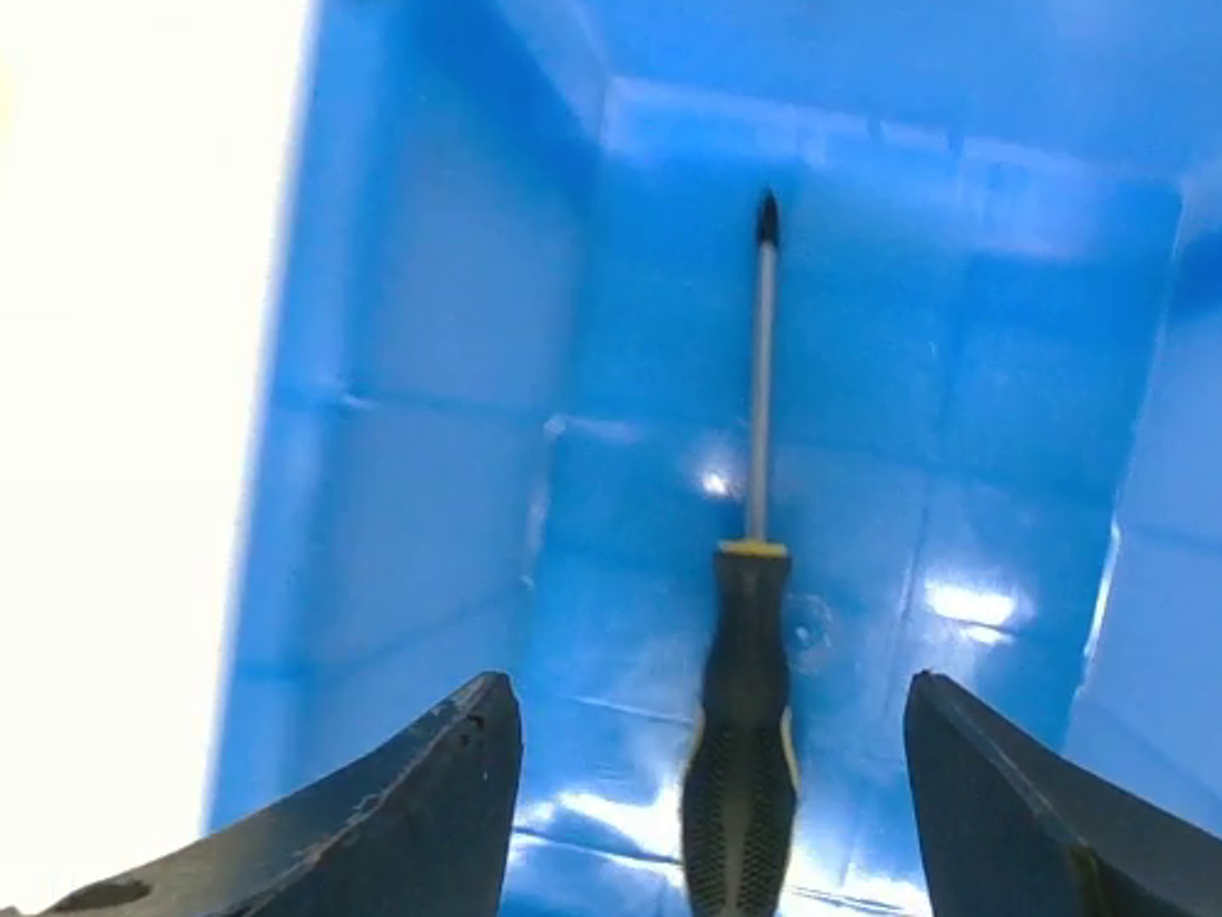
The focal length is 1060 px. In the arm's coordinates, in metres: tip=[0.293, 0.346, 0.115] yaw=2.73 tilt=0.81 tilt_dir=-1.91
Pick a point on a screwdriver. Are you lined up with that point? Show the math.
Screwdriver: at (743, 706)
Spot straight below the gripper: (744, 629)
Offset right in the image ≈ 0.001 m
Offset up in the image ≈ -0.016 m
Image right, in the arm's axes = (cos(yaw), sin(yaw)) = (cos(2.73), sin(2.73)) = (-0.916, 0.400)
Image up, in the arm's axes = (-sin(yaw), cos(yaw)) = (-0.400, -0.916)
Move = offset right · image right + offset up · image up = 0.001 · (-0.916, 0.400) + (-0.016) · (-0.400, -0.916) = (0.005, 0.015) m
Target = tip + move = (0.293, 0.346) + (0.005, 0.015) = (0.298, 0.361) m
Distance to move = √(0.005² + 0.015²) = 0.016 m
Lined up (within 0.02 m)? 0.016 < 0.02, so yes
